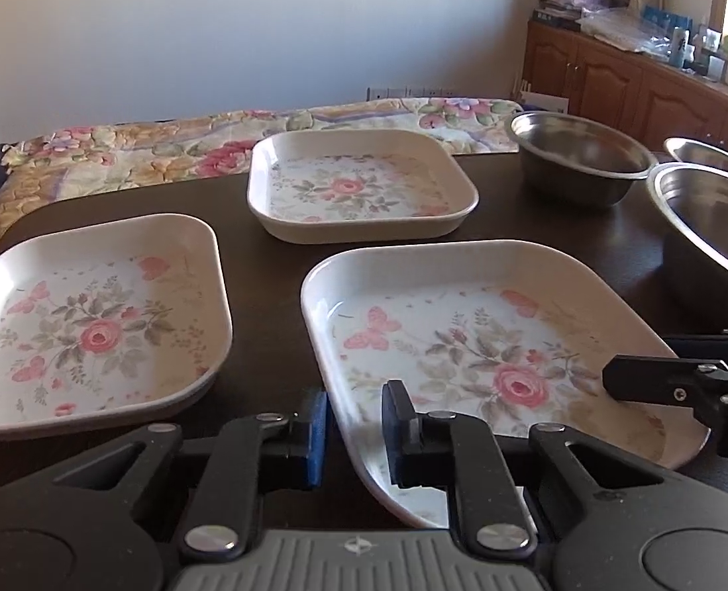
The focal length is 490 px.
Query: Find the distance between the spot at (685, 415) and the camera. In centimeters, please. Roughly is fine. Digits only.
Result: 16
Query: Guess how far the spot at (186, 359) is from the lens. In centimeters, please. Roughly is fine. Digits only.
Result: 21
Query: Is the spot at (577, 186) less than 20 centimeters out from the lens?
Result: No.
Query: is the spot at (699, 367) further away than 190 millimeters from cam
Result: No.
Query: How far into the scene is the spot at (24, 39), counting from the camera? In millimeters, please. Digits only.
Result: 1423
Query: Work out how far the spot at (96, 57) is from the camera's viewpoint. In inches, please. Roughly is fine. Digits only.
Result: 62
